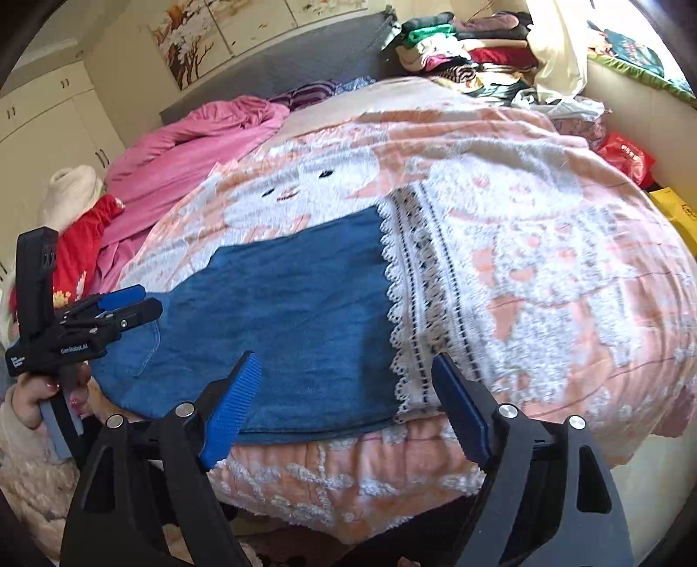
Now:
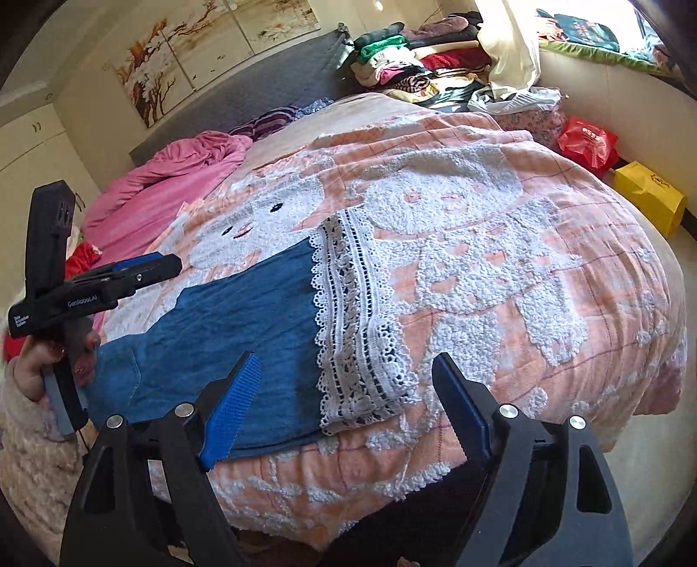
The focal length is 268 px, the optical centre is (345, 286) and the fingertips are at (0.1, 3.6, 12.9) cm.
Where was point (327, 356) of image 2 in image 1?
[405, 334]
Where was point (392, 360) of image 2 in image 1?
[492, 344]
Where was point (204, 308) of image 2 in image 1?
[245, 269]
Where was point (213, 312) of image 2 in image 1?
[256, 275]
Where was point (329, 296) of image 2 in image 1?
[404, 270]
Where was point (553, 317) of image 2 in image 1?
[616, 321]
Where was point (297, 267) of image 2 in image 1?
[363, 234]
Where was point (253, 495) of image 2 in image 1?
[289, 484]
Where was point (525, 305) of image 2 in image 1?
[594, 306]
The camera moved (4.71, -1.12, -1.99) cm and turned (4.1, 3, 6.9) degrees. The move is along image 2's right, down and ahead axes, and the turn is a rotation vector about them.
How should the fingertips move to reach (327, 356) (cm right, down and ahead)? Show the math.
Match in image 1: (405, 334)
Lens distortion: small
Without the rotation = (405, 334) rotated by (-4.1, -3, -6.9) degrees = (398, 347)
Disparity in x = 398 - 327 = 71 px
Pixels from centre = 398 - 345 = 53 px
Depth = (focal length * move right - pixels from centre * move ahead) / disparity = (268 * 4.71 - 53 * (-1.99)) / 71 = (1262.28 - (-105.47)) / 71 = 1367.75 / 71 = 19.3 cm
Right of the camera = (x - centre x) * depth / focal length = (327 - 345) * 19.3 / 268 = -1.3 cm
Down from the camera = (y - centre y) * depth / focal length = (356 - 286) * 19.3 / 268 = 5.0 cm
From the fingertips = (right, down, depth) - fingertips = (-1.3, 5.0, 19.3) - (0.1, 3.6, 12.9) = (-1.4, 1.4, 6.4) cm
Between the fingers? no
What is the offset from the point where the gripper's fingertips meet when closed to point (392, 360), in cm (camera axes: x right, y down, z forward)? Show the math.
Match in image 1: (492, 344)
Lens distortion: too large to triangulate
Depth: about 14.5 cm
Right of the camera = (x - centre x) * depth / focal length = (392 - 345) * 14.5 / 268 = 2.5 cm
Down from the camera = (y - centre y) * depth / focal length = (360 - 286) * 14.5 / 268 = 4.0 cm
From the fingertips = (right, down, depth) - fingertips = (2.5, 4.0, 14.5) - (0.1, 3.6, 12.9) = (2.4, 0.4, 1.6) cm
Between the fingers? maybe
